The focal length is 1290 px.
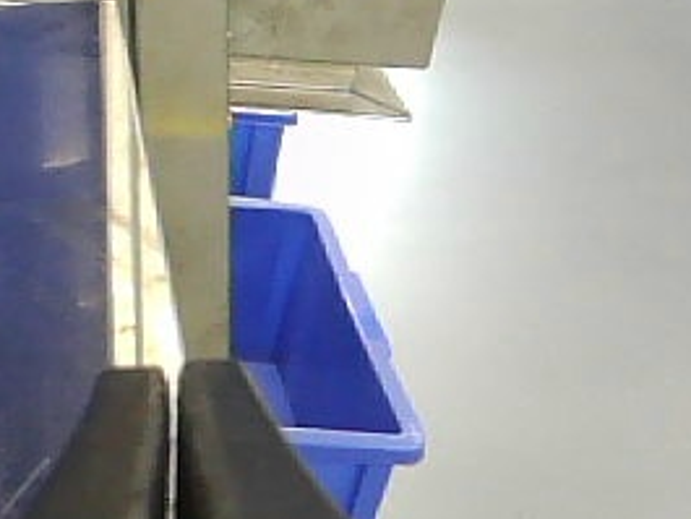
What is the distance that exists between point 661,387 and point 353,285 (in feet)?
2.094

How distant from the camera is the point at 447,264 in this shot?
1.855 m

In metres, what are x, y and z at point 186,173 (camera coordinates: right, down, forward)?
(-0.084, -0.045, 0.679)

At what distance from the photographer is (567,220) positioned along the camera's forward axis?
1.975 meters

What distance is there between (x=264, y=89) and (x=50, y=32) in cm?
18.4

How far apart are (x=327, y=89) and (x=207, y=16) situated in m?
0.136

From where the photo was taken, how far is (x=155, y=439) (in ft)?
0.328

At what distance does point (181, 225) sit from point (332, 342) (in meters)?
0.475

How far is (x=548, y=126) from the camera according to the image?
223.5 cm

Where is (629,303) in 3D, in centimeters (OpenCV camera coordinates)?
(37.0, 5.5, 180.2)

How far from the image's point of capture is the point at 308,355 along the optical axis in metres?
1.200

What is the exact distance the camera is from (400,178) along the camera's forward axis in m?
2.063

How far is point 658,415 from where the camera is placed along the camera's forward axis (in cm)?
161.3

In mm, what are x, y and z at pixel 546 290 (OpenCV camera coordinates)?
(267, 40, 1820)

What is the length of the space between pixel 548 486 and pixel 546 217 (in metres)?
0.579

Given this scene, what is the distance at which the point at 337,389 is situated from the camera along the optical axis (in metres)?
1.127

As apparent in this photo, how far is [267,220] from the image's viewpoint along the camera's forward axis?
1240 millimetres
